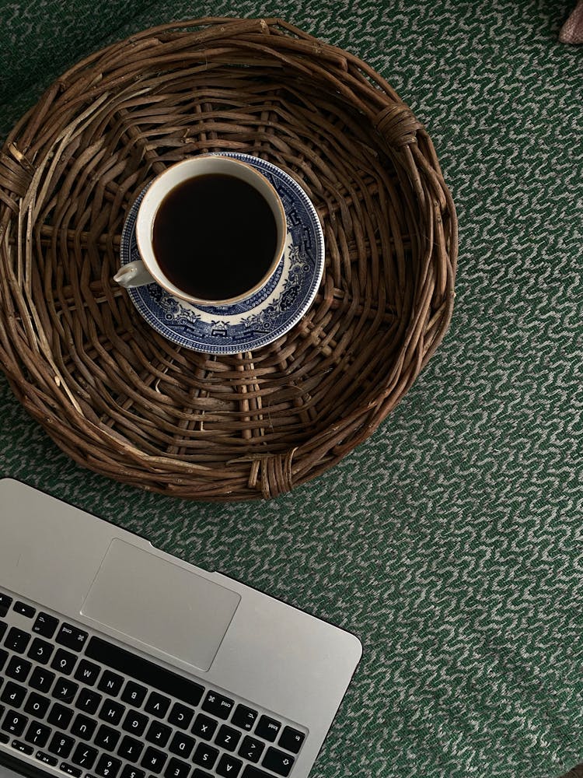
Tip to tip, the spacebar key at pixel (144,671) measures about 9 cm.
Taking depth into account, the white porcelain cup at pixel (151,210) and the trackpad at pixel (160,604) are 28 cm apart.
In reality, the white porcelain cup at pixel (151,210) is 10 cm wide.
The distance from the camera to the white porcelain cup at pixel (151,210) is 74 cm.
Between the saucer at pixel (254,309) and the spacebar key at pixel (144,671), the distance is 27 cm.
